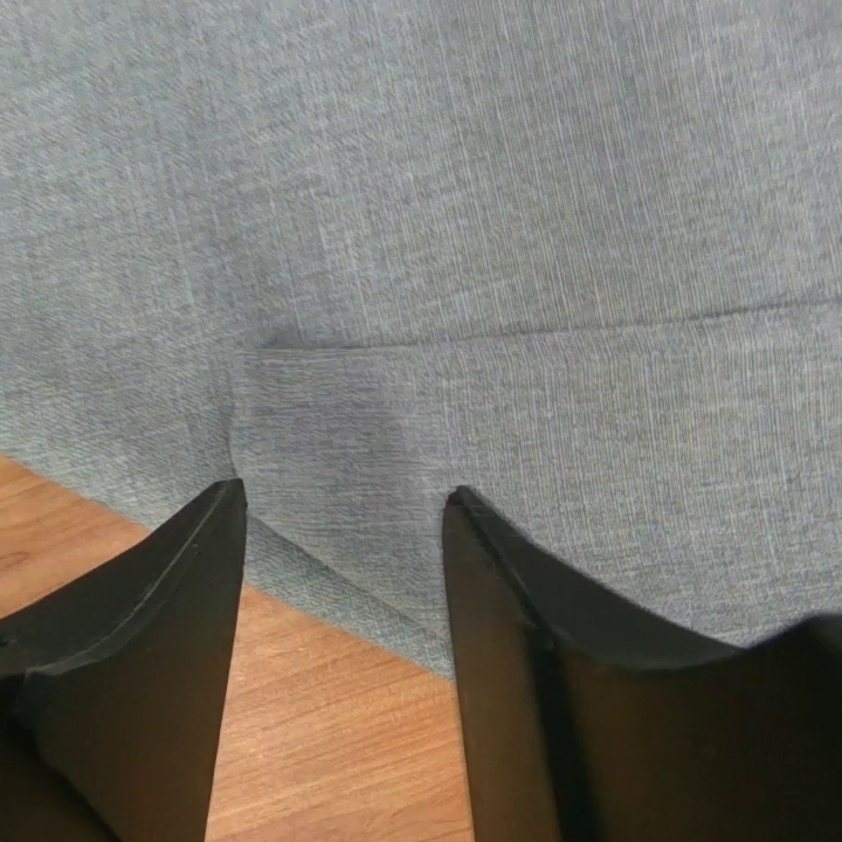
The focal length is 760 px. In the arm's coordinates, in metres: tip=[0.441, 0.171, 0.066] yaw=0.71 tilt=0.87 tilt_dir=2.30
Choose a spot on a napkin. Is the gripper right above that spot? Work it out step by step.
Napkin: pixel (483, 211)
Where the gripper would land: (345, 481)
Offset right in the picture ≈ 0.036 m
Offset up in the picture ≈ 0.069 m
Picture right, in the arm's axes = (cos(yaw), sin(yaw)) = (cos(0.71), sin(0.71)) = (0.758, 0.652)
Picture up, in the arm's axes = (-sin(yaw), cos(yaw)) = (-0.652, 0.758)
Move = offset right × picture right + offset up × picture up = 0.036 × (0.758, 0.652) + 0.069 × (-0.652, 0.758) = (-0.018, 0.076) m
New position = tip + move = (0.441, 0.171) + (-0.018, 0.076) = (0.423, 0.247) m
Length of the move = √((-0.018)² + 0.076²) = 0.078 m
Lined up (within 0.02 m)? 0.078 ≥ 0.02, so no
